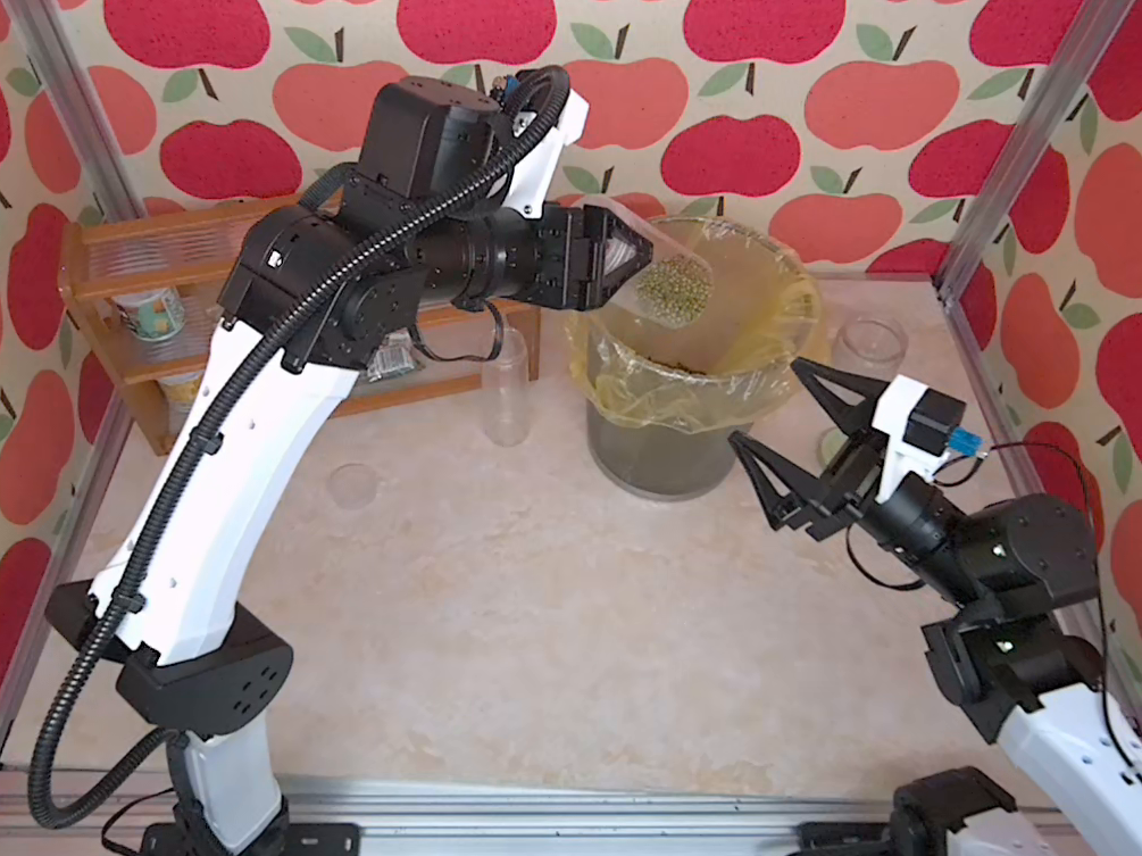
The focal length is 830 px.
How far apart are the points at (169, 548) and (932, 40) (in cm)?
100.8
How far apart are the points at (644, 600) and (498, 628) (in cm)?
16.5
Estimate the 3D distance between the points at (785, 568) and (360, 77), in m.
0.770
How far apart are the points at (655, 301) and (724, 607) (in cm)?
42.4
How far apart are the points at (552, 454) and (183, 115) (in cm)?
64.2
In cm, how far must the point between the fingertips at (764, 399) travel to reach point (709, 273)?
10.7
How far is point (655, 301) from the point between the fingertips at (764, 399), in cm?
11.4
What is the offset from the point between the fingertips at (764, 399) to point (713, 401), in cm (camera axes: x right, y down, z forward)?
-0.5, 0.9, 14.0
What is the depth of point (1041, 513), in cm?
52.3
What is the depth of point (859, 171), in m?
1.138
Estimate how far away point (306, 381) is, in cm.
41.0
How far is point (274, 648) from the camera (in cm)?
49.9
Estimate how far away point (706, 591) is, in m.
0.927
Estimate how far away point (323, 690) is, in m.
0.858
